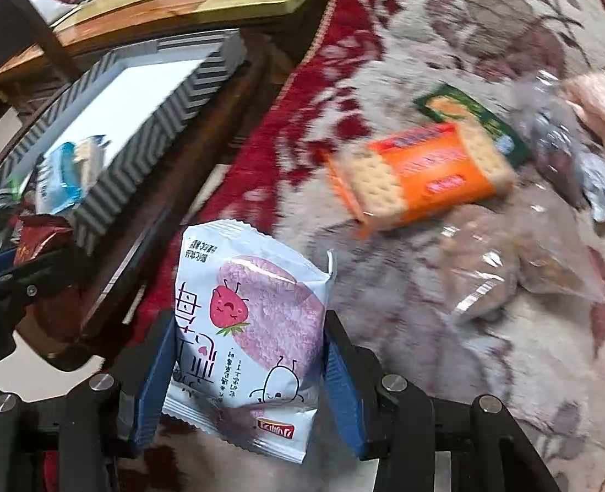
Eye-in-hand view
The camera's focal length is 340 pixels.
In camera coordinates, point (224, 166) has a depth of 10 inches.
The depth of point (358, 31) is 13 inches.
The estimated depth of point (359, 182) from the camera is 8 inches.
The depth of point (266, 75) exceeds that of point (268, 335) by 9 inches.
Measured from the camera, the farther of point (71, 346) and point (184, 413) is point (71, 346).
